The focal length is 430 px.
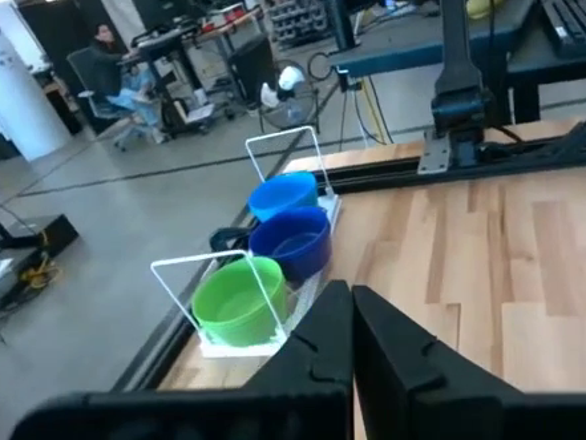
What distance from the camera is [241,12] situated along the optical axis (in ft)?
14.50

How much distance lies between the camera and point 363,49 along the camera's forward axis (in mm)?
1093

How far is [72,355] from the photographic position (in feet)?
7.12

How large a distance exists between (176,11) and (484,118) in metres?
4.47

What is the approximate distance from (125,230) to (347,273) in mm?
2896

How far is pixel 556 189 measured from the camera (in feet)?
1.95

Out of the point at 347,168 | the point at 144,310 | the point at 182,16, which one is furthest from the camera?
the point at 182,16

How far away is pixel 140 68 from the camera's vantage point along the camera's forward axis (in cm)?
436.6

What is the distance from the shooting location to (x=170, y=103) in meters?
4.56

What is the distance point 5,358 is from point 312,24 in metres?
3.80

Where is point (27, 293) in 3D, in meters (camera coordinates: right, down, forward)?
(-1.726, 0.477, 2.869)

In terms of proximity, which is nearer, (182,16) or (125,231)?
(125,231)

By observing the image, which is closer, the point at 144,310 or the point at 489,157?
the point at 489,157

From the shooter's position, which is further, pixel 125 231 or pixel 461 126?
pixel 125 231

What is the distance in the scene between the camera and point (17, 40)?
15.962 ft

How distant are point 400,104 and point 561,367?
3.27 m

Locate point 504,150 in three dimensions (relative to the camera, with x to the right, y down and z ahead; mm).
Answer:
(348, -114, 690)

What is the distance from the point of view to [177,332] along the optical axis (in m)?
0.60

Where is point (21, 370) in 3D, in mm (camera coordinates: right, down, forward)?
(-1356, 754, 2201)

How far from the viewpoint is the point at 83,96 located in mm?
4623

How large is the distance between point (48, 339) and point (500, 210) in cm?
246.4

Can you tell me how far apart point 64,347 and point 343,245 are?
2.11 metres

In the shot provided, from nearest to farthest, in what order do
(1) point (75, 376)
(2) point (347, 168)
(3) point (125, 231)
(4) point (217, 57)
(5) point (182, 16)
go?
1. (2) point (347, 168)
2. (1) point (75, 376)
3. (3) point (125, 231)
4. (5) point (182, 16)
5. (4) point (217, 57)
